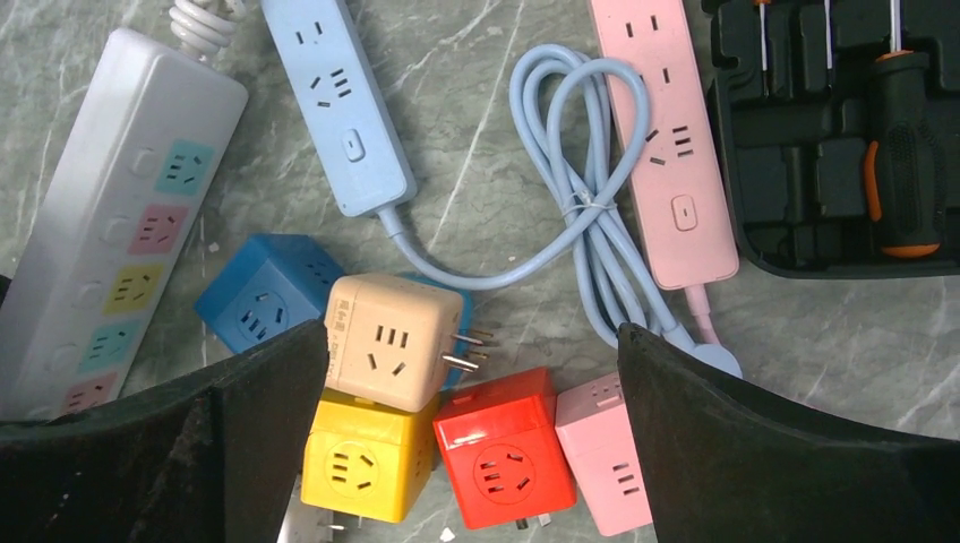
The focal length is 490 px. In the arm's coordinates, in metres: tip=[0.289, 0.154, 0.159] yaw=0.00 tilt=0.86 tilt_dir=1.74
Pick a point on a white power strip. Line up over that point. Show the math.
White power strip: pixel (161, 108)
Spot straight below the gripper: (528, 293)
Gap right in the image ≈ -0.190 m
Gap up in the image ≈ 0.102 m
Image right, in the arm's axes = (cos(yaw), sin(yaw)) = (cos(0.00), sin(0.00)) = (1.000, 0.000)
Image up, in the arm's axes = (-sin(yaw), cos(yaw)) = (0.000, 1.000)
Move = gap right × image right + gap up × image up = -0.190 × (1.000, 0.000) + 0.102 × (0.000, 1.000) = (-0.190, 0.102) m
Goal = tip + move = (0.289, 0.154) + (-0.190, 0.102) = (0.099, 0.256) m
Length of the move = √((-0.190)² + 0.102²) = 0.216 m
Lined up before the move (within 0.02 m)? 0.216 ≥ 0.02, so no
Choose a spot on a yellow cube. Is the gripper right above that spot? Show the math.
Yellow cube: pixel (368, 455)
Spot straight below the gripper: (528, 293)
Gap right in the image ≈ -0.076 m
Gap up in the image ≈ -0.081 m
Image right, in the arm's axes = (cos(yaw), sin(yaw)) = (cos(0.00), sin(0.00)) = (1.000, 0.000)
Image up, in the arm's axes = (-sin(yaw), cos(yaw)) = (0.000, 1.000)
Move = gap right × image right + gap up × image up = -0.076 × (1.000, 0.000) + (-0.081) × (0.000, 1.000) = (-0.076, -0.081) m
Goal = tip + move = (0.289, 0.154) + (-0.076, -0.081) = (0.213, 0.073) m
Length of the move = √((-0.076)² + (-0.081)²) = 0.111 m
Lined up (within 0.02 m)? 0.111 ≥ 0.02, so no
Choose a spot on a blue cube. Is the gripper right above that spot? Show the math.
Blue cube: pixel (268, 293)
Spot straight below the gripper: (528, 293)
Gap right in the image ≈ -0.130 m
Gap up in the image ≈ 0.003 m
Image right, in the arm's axes = (cos(yaw), sin(yaw)) = (cos(0.00), sin(0.00)) = (1.000, 0.000)
Image up, in the arm's axes = (-sin(yaw), cos(yaw)) = (0.000, 1.000)
Move = gap right × image right + gap up × image up = -0.130 × (1.000, 0.000) + 0.003 × (0.000, 1.000) = (-0.130, 0.003) m
Goal = tip + move = (0.289, 0.154) + (-0.130, 0.003) = (0.159, 0.157) m
Length of the move = √((-0.130)² + 0.003²) = 0.130 m
Lined up (within 0.02 m)? 0.130 ≥ 0.02, so no
